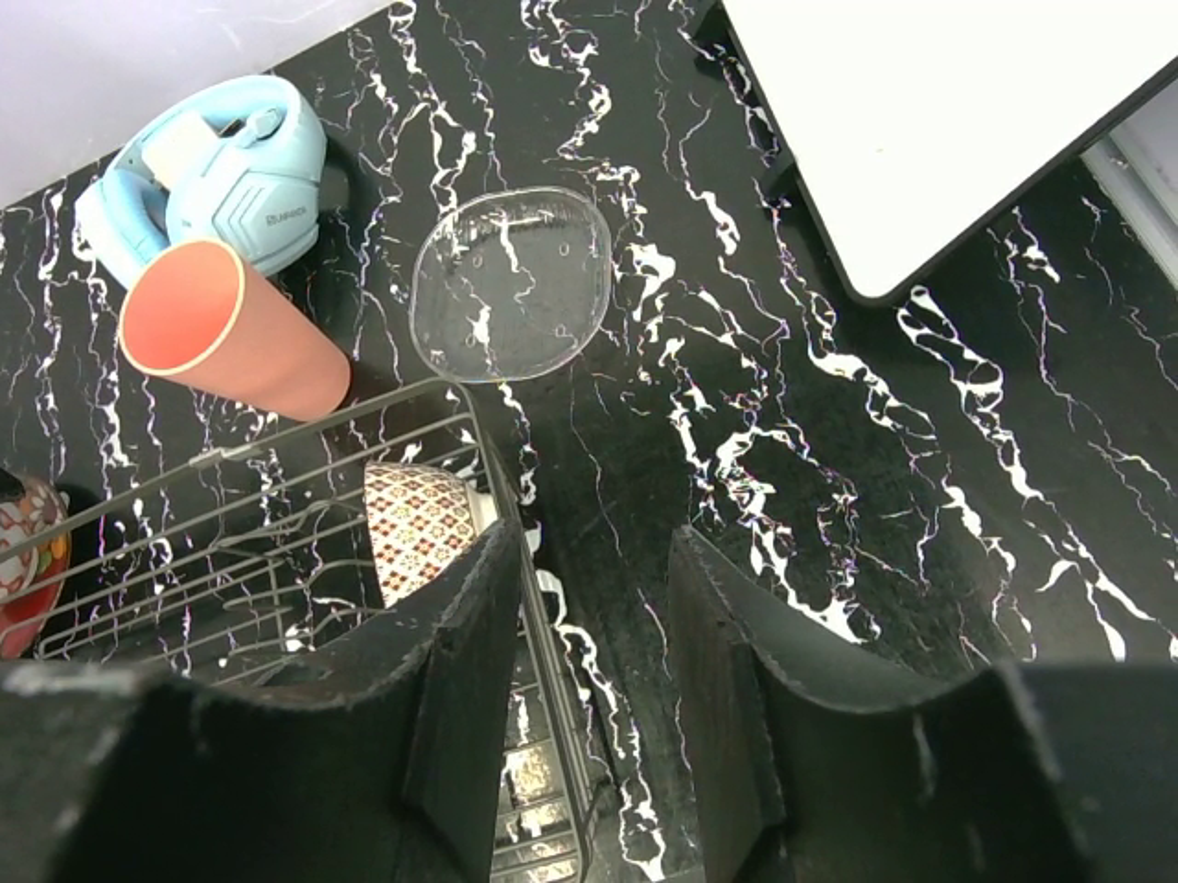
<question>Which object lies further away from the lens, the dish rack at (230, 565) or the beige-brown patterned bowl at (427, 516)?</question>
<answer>The dish rack</answer>
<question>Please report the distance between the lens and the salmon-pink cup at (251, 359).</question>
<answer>42.2 centimetres</answer>
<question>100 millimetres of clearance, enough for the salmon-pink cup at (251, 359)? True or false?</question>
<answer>True</answer>
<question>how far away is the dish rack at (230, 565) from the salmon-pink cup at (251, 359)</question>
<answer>16.8 centimetres</answer>
